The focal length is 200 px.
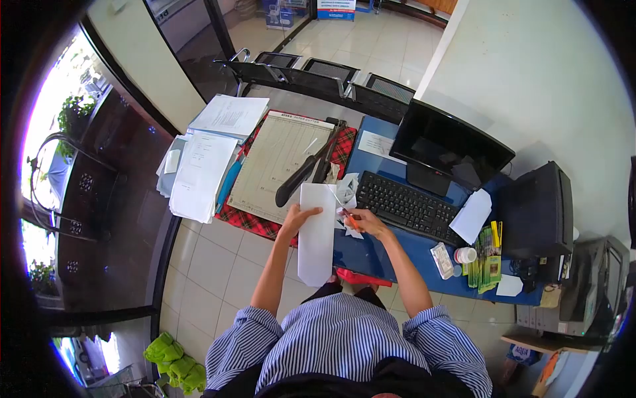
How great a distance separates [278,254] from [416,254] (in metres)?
0.457

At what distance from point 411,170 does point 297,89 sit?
117.0 centimetres

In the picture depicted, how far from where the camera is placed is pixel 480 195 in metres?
0.669

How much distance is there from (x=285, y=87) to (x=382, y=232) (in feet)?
4.852

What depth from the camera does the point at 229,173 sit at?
0.671m

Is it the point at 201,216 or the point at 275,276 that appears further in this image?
the point at 201,216

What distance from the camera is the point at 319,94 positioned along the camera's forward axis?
4.547ft

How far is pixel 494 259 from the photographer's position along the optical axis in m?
0.569

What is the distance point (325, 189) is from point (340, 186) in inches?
6.34

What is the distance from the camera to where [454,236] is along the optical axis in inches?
25.63

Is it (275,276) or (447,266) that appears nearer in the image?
(275,276)

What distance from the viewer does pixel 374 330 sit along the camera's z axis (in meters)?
0.396

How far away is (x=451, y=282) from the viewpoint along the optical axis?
0.624 metres

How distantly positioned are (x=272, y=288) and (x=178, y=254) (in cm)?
151.9

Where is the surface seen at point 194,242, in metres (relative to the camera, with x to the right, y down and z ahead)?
(-1.133, 0.336, 1.352)

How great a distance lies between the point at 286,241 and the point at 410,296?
12.80 inches

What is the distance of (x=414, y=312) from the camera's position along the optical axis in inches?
15.40

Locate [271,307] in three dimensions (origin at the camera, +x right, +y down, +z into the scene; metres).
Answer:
(-0.141, 0.238, 0.400)

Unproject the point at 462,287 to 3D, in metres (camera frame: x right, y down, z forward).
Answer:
(0.502, 0.333, 0.622)

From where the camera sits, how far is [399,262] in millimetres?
457
